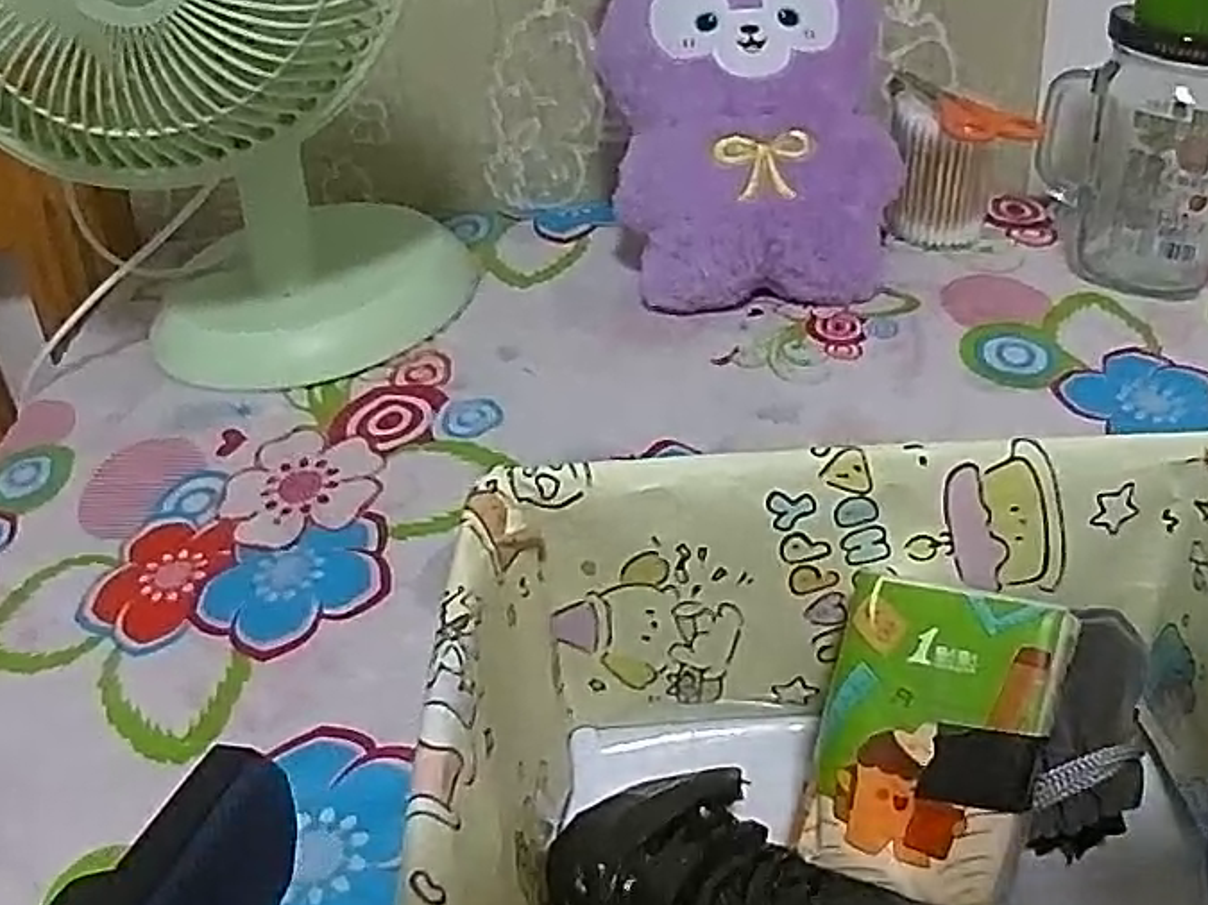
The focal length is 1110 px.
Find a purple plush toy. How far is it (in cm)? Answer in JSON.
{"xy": [748, 124], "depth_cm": 49.2}
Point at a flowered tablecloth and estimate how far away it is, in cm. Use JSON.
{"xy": [305, 498], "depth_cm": 40.8}
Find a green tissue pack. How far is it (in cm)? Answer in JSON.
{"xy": [942, 739], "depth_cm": 23.6}
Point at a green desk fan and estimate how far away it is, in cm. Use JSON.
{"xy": [181, 0], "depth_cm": 33.2}
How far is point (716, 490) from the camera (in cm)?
26.1
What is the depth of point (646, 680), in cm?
29.0
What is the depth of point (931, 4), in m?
0.59
